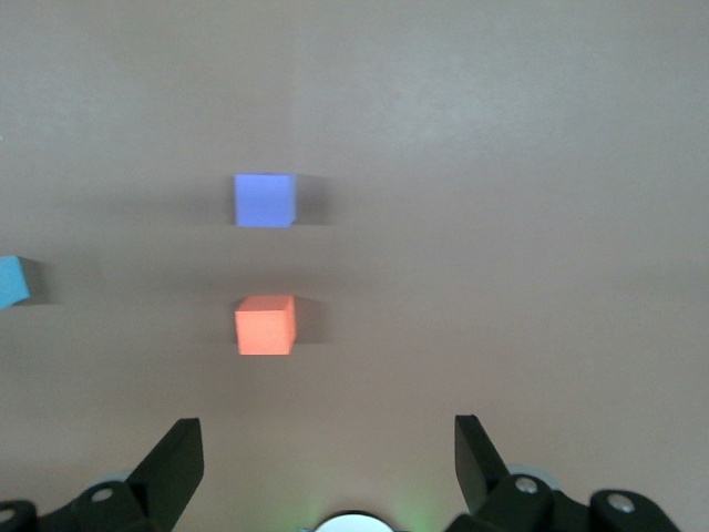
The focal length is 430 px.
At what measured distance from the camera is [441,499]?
680 millimetres

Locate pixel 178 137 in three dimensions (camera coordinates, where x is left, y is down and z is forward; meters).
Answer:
(0.223, -0.162, 0.533)

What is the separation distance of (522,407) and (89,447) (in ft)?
2.194

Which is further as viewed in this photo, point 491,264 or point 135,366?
point 135,366

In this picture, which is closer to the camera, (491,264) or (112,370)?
(491,264)

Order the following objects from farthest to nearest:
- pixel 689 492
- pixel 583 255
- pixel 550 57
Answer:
pixel 689 492 > pixel 583 255 > pixel 550 57

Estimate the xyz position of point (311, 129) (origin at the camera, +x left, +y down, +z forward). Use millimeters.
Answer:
(56, -171, 527)

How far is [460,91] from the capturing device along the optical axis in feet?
1.679

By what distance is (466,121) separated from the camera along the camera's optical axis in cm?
52.1

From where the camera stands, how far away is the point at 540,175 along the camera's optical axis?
0.538 m

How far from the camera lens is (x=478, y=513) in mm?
95

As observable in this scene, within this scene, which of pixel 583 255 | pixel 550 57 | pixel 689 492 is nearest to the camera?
pixel 550 57

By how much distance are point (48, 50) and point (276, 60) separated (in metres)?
0.273

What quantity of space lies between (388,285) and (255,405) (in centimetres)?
27.2

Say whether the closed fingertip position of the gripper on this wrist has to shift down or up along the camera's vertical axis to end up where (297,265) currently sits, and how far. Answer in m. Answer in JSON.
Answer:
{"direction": "up", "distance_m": 0.063}

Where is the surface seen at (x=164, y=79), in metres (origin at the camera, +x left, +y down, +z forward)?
(0.233, -0.228, 0.514)

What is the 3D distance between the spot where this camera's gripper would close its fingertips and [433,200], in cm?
42.6

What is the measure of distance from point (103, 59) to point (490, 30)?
459 mm

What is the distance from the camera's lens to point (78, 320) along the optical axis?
60.5 cm

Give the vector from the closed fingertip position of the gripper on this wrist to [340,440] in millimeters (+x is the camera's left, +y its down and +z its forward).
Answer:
(15, 204, 489)

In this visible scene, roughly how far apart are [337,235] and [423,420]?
30.8 cm

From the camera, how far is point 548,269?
0.571 m

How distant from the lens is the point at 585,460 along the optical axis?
655 millimetres

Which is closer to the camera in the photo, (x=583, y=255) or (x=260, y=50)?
(x=260, y=50)

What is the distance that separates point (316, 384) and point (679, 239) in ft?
1.736

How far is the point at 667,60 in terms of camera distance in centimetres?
49.8

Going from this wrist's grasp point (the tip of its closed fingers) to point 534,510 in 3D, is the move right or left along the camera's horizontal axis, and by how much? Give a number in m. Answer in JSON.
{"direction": "right", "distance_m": 0.050}
